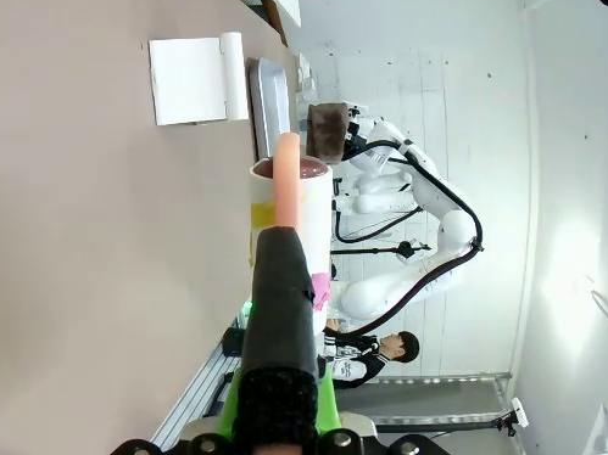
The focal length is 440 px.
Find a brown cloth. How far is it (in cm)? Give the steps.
Pixel: (329, 119)
Edges: (307, 133), (345, 133)
Size in the image = 345 - 307 = 38 px
True size ≈ 10.1 cm
Distance = focal length × true size / size in the image = 440 × 10.1 / 38 = 116.9 cm
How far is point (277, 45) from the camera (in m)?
1.152
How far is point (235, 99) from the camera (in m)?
0.499
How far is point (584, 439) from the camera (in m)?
2.257
